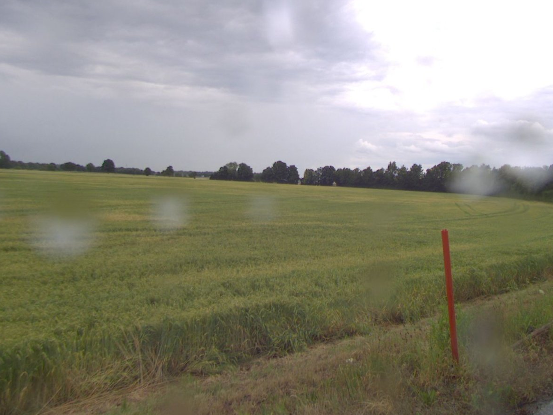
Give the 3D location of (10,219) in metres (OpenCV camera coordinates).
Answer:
(-12.54, 0.56, 22.14)

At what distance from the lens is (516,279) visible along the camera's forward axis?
13.2 metres

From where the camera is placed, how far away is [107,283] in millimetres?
9714

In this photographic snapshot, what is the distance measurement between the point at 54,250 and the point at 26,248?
1.36m

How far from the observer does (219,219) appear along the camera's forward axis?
27261 millimetres

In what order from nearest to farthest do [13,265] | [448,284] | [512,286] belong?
[448,284], [13,265], [512,286]

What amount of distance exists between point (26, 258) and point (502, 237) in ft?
71.2

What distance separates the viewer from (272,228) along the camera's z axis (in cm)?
2373

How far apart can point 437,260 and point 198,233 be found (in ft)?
33.5

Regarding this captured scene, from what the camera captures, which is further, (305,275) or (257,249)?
(257,249)

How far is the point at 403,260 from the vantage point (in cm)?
1383

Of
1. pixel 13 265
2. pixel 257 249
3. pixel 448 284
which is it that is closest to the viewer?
pixel 448 284

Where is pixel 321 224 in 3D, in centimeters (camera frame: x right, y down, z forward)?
(258, 96, 2670)

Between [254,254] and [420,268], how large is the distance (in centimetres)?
505

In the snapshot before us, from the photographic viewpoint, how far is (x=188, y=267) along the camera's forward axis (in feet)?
39.5

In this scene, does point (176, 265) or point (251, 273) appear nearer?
point (251, 273)

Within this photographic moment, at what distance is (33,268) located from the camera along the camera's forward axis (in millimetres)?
10869

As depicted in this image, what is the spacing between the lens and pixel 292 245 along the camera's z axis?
17.1m

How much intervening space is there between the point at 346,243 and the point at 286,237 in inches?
110

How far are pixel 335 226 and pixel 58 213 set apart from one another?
15.6m

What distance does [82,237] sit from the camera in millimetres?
17102

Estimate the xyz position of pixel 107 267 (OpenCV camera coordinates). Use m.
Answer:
(-4.05, 1.38, 11.25)
